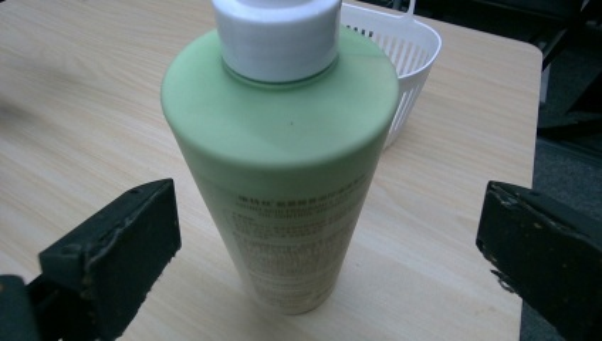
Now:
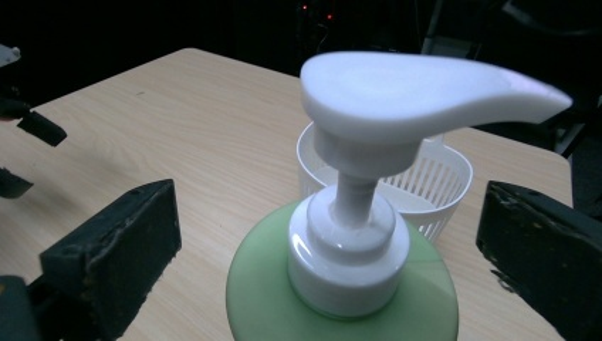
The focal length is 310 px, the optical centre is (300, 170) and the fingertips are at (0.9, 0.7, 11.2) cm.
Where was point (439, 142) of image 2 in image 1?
[409, 19]
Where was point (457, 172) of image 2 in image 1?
[425, 47]
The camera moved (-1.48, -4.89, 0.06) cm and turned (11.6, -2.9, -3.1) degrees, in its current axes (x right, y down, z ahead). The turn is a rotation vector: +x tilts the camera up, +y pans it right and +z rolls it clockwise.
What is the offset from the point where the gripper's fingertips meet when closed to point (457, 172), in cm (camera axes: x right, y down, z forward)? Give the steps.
Same point in image 1: (425, 47)
Lens distortion: small
With the camera's turn undone = (425, 47) rotated by (-11.6, 2.9, 3.1) degrees = (441, 120)
Shift in y = 120 - 172 = -52 px
Pixels from centre = 120 - 170 = -50 px
Depth = (focal length * move down - pixels from centre * move ahead) / shift = (310 * (-4.89) - (-50) * 0.06) / (-52) = (-1515.9 - (-3)) / (-52) = -1512.9 / (-52) = 29.1 cm
Right of the camera = (x - centre x) * depth / focal length = (457 - 300) * 29.1 / 310 = 14.7 cm
Down from the camera = (y - centre y) * depth / focal length = (172 - 170) * 29.1 / 310 = 0.2 cm
From the fingertips = (right, down, depth) - fingertips = (14.7, 0.2, 29.1) - (0.9, 0.7, 11.2) = (13.8, -0.5, 17.9) cm
Between the fingers? no
